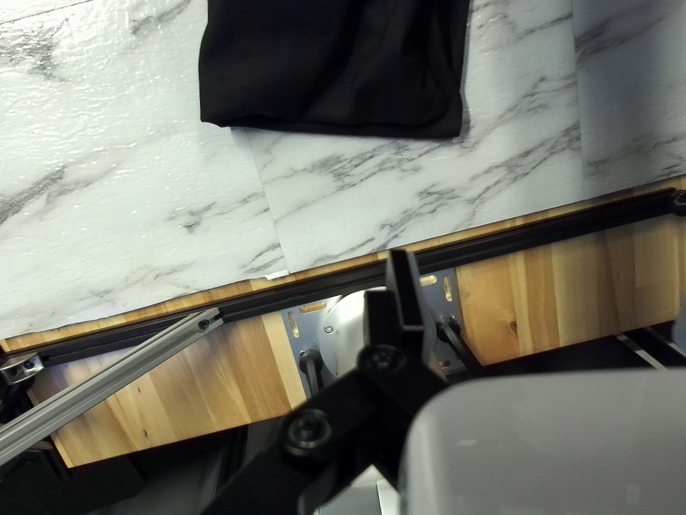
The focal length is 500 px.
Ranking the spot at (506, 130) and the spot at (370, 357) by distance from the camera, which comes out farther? the spot at (506, 130)
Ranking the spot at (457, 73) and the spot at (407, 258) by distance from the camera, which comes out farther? the spot at (457, 73)
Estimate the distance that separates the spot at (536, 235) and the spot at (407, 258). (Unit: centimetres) approximately 41.1 centimetres
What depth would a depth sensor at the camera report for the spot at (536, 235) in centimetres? approximately 50.8 centimetres
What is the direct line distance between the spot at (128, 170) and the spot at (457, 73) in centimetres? approximately 31.2 centimetres
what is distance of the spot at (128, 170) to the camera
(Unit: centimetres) approximately 46.0 centimetres
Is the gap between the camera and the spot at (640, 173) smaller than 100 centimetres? yes
